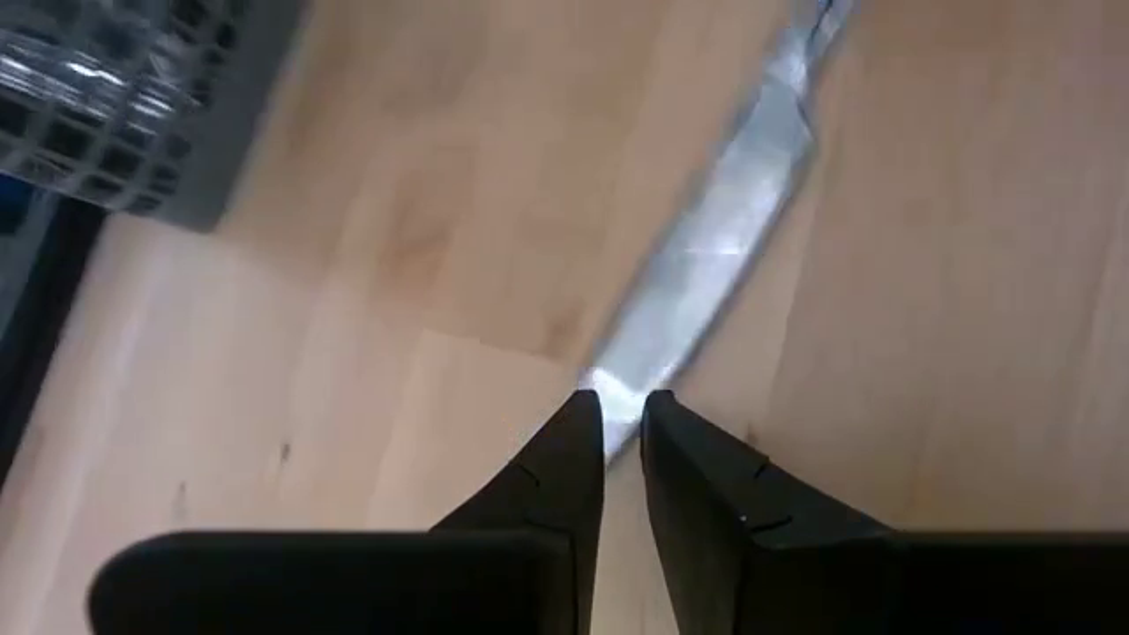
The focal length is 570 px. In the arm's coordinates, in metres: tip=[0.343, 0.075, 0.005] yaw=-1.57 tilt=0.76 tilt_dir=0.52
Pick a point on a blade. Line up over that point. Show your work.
Blade: at (708, 265)
Where the gripper would land: (653, 432)
Gap right in the picture ~ 0.015 m
Gap up in the picture ~ 0.037 m
Picture right, in the arm's axes = (cos(yaw), sin(yaw)) = (cos(-1.57), sin(-1.57)) = (0.001, -1.000)
Picture up, in the arm's axes = (-sin(yaw), cos(yaw)) = (1.000, 0.001)
Move = gap right * picture right + gap up * picture up = 0.015 * (0.001, -1.000) + 0.037 * (1.000, 0.001) = (0.037, -0.015) m
New position = tip + move = (0.343, 0.075) + (0.037, -0.015) = (0.380, 0.060) m
Distance to move = sqrt(0.037**2 + (-0.015)**2) = 0.040 m
Lined up before the move (within 0.02 m)? 0.040 >= 0.02, so no
